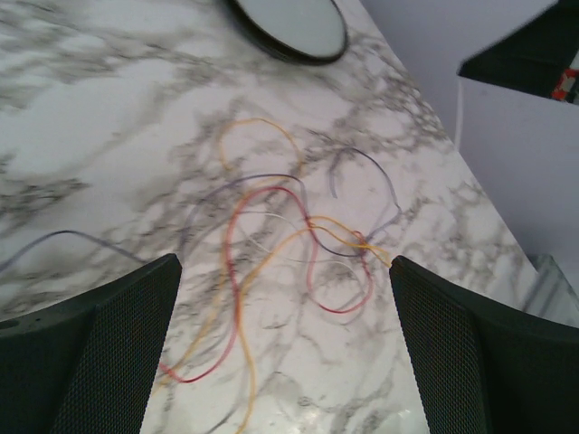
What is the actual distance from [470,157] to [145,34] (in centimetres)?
59.6

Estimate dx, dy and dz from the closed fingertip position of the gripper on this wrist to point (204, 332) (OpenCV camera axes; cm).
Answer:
(-6.5, 7.7, 14.4)

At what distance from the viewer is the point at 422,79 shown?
688 millimetres

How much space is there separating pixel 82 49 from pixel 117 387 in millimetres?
346

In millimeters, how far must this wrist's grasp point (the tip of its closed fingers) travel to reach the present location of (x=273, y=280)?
199

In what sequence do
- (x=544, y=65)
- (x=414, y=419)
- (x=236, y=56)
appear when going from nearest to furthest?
1. (x=544, y=65)
2. (x=414, y=419)
3. (x=236, y=56)

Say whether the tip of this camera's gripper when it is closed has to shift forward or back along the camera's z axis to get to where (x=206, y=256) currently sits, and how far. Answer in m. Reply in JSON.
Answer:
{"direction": "forward", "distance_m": 0.169}

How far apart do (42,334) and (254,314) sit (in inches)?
10.25

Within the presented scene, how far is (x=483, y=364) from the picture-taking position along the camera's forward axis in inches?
3.16

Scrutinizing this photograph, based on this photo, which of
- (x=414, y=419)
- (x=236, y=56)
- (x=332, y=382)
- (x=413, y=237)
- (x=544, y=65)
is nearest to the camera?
(x=544, y=65)

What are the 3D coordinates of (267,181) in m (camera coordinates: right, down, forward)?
(-0.024, -0.040, 0.384)

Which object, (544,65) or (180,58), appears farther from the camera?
(180,58)

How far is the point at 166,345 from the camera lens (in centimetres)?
27.6

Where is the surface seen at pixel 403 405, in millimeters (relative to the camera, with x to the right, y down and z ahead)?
(118, 195, 365)

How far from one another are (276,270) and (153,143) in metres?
0.169

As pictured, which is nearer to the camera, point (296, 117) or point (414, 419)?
point (414, 419)

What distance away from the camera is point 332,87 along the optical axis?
0.502 meters

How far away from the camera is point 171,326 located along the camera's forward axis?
28.2 centimetres

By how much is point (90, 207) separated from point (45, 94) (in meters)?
0.109

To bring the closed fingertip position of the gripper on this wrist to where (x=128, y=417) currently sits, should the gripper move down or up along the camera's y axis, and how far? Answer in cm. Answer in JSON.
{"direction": "down", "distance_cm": 4.1}

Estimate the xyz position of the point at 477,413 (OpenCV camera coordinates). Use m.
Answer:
(0.045, 0.046, 0.083)

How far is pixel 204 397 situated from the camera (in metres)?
0.275

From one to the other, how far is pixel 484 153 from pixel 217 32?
0.521 metres

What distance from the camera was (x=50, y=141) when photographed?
28.7 cm

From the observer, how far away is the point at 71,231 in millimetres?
271

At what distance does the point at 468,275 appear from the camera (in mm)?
500

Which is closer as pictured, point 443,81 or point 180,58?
point 180,58
